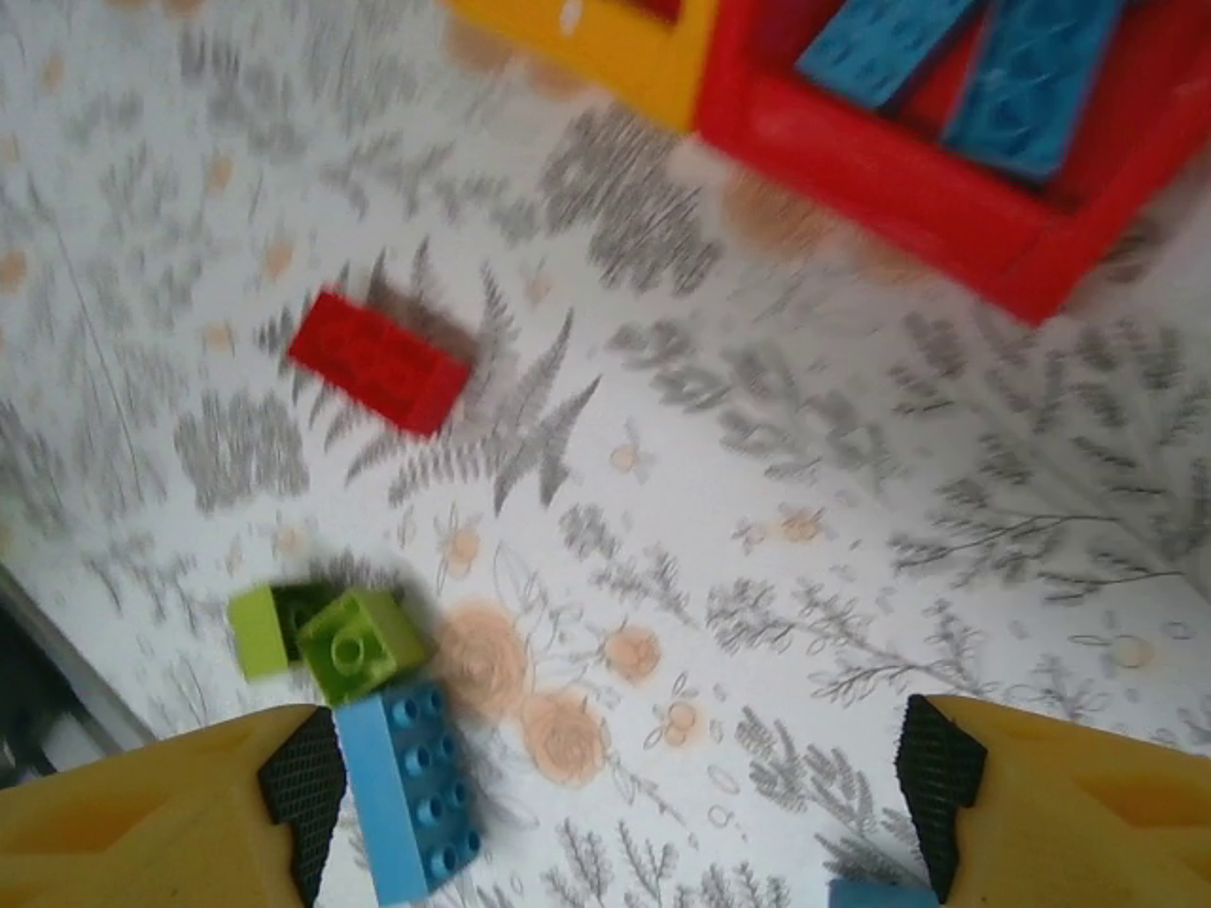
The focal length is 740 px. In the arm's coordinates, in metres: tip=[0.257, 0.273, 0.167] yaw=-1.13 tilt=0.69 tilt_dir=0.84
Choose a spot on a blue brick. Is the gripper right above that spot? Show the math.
Blue brick: pixel (407, 785)
Spot straight below the gripper: (761, 646)
Error right in the picture ≈ -0.110 m
Error up in the picture ≈ -0.042 m
Picture right, in the arm's axes = (cos(yaw), sin(yaw)) = (cos(-1.13), sin(-1.13)) = (0.427, -0.904)
Picture up, in the arm's axes = (-sin(yaw), cos(yaw)) = (0.904, 0.427)
Move = error right * picture right + error up * picture up = -0.110 * (0.427, -0.904) + (-0.042) * (0.904, 0.427) = (-0.085, 0.082) m
New position = tip + move = (0.257, 0.273) + (-0.085, 0.082) = (0.172, 0.355) m
Length of the move = sqrt((-0.085)^2 + 0.082^2) = 0.118 m
Lined up (within 0.02 m)? 0.118 >= 0.02, so no
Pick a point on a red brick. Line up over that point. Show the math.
Red brick: pixel (379, 360)
Spot straight below the gripper: (761, 646)
Error right in the picture ≈ -0.130 m
Error up in the picture ≈ 0.102 m
Picture right, in the arm's axes = (cos(yaw), sin(yaw)) = (cos(-1.13), sin(-1.13)) = (0.427, -0.904)
Picture up, in the arm's axes = (-sin(yaw), cos(yaw)) = (0.904, 0.427)
Move = error right * picture right + error up * picture up = -0.130 * (0.427, -0.904) + 0.102 * (0.904, 0.427) = (0.037, 0.161) m
New position = tip + move = (0.257, 0.273) + (0.037, 0.161) = (0.294, 0.434) m
Length of the move = sqrt(0.037^2 + 0.161^2) = 0.165 m
Lined up to begin with (within 0.02 m)? 0.165 >= 0.02, so no
